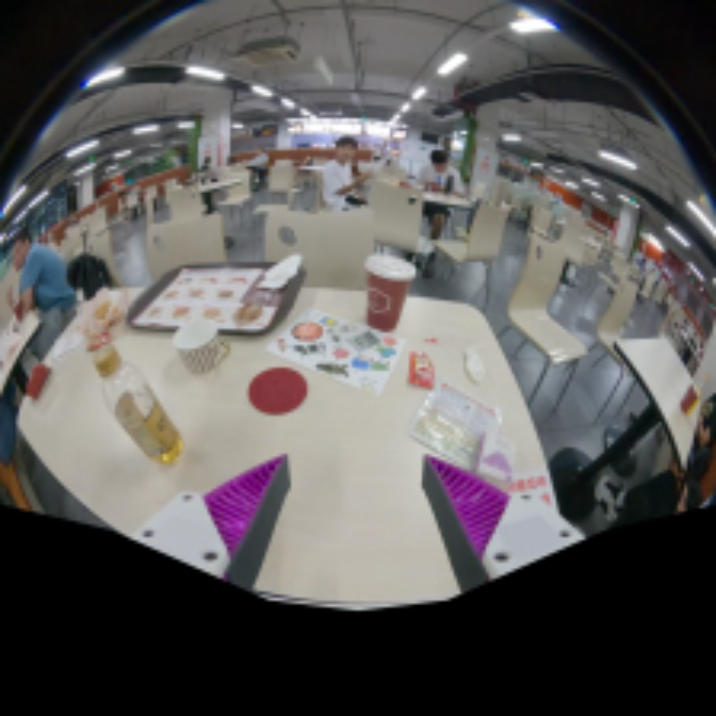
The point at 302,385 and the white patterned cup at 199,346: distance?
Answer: 170 mm.
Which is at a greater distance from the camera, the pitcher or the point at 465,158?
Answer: No pitcher in view.
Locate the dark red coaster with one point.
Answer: 279,391
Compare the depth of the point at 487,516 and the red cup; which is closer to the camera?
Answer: The point at 487,516.
